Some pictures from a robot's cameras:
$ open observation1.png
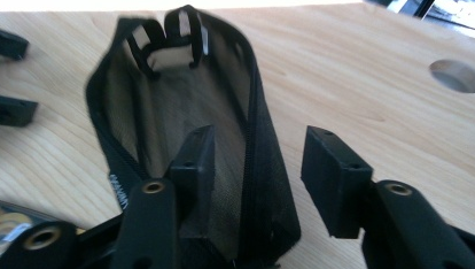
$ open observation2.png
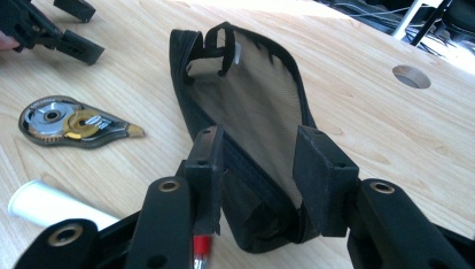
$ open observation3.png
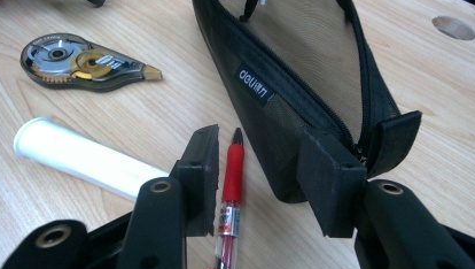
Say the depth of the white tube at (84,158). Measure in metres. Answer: 0.138
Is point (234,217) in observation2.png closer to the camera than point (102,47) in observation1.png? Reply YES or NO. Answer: YES
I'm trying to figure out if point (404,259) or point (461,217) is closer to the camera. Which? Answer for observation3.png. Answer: point (404,259)
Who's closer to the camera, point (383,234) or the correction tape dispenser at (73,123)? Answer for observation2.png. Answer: point (383,234)
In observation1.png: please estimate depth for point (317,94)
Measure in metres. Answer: 0.234
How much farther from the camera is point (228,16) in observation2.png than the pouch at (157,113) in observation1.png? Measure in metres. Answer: 0.166
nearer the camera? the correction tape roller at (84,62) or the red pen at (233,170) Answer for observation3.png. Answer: red pen
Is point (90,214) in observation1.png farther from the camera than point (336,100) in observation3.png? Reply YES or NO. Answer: NO
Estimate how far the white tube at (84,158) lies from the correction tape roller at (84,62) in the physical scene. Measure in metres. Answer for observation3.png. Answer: 0.089
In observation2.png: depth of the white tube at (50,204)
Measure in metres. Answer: 0.160
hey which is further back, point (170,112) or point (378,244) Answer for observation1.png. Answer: point (170,112)
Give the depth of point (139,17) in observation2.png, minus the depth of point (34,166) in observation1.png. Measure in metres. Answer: 0.165
